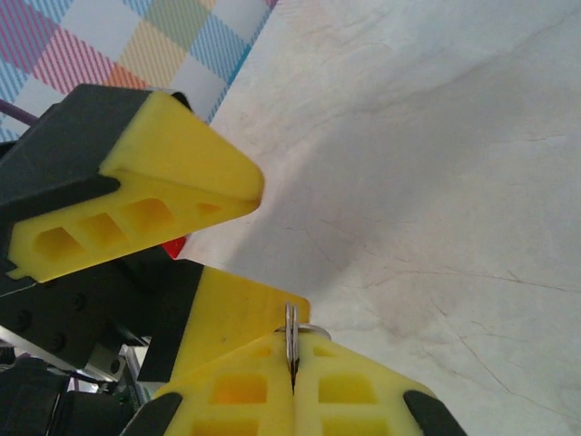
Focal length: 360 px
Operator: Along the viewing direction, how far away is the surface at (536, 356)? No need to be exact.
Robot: Around 0.15 m.
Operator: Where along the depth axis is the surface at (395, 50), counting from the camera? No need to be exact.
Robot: Looks like 0.32 m.
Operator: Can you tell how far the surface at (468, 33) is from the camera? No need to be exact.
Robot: About 0.26 m from the camera.
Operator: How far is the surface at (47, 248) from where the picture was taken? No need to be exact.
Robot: Around 0.09 m.
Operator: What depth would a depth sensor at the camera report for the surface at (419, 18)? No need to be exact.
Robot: I'd estimate 0.31 m.
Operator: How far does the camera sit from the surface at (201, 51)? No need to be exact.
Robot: 0.64 m, roughly.
